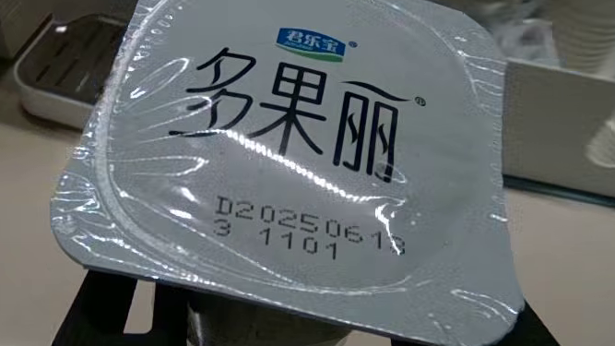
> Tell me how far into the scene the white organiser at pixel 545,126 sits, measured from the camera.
around 413 mm
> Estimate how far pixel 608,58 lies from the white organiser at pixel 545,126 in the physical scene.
around 70 mm
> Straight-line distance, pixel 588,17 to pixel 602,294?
around 182 mm
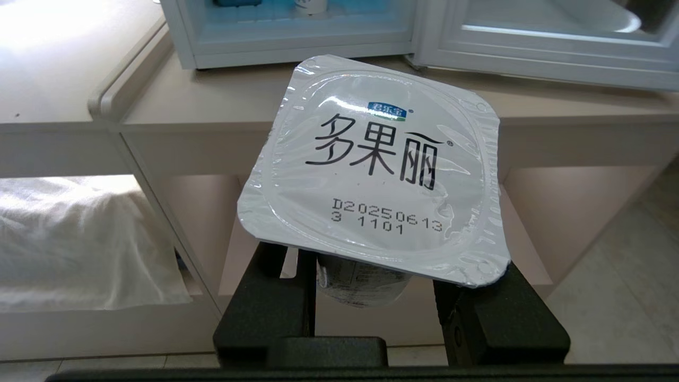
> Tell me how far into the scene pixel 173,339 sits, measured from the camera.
around 981 mm
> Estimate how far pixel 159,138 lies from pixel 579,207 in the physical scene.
around 804 mm
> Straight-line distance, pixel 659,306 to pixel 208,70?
around 1616 mm
